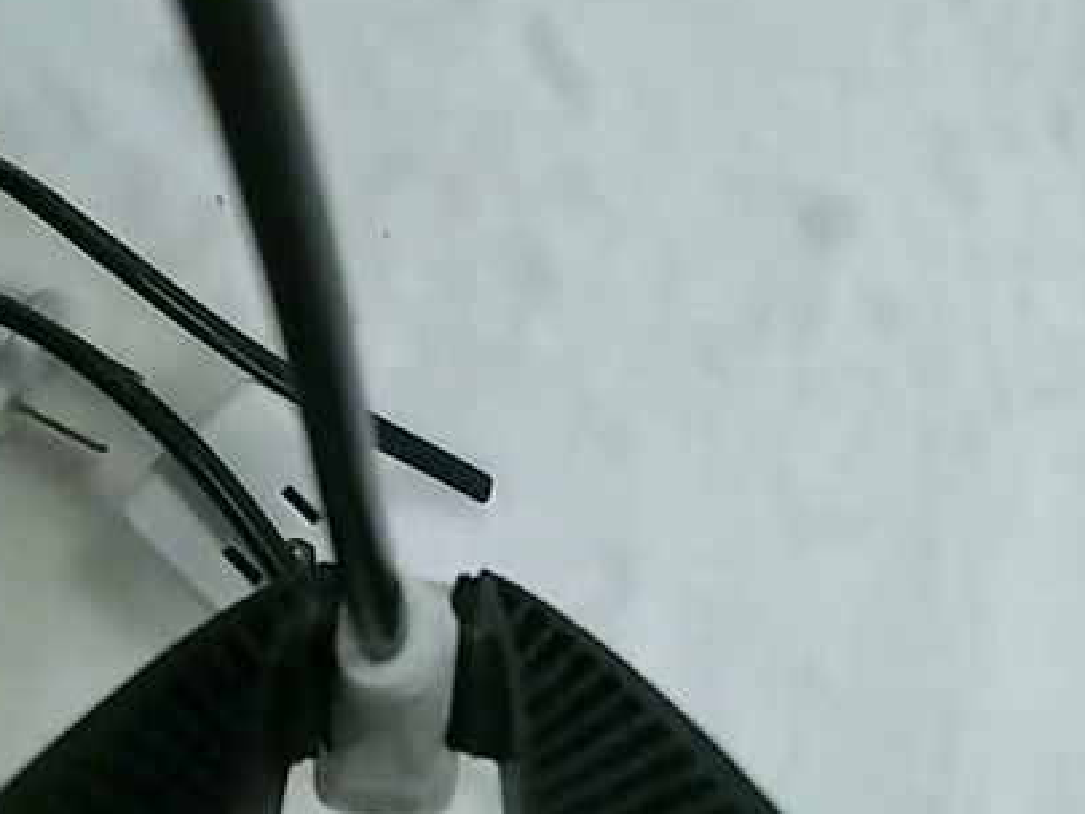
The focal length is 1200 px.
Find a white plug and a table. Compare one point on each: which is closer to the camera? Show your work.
White plug: pixel (379, 732), depth ≈ 12.4 cm
Table: pixel (861, 210), depth ≈ 19.9 cm
Comparison: 12.4 < 19.9
Closer: white plug
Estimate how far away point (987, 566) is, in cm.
19.5
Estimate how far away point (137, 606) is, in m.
0.194
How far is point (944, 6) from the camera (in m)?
0.201
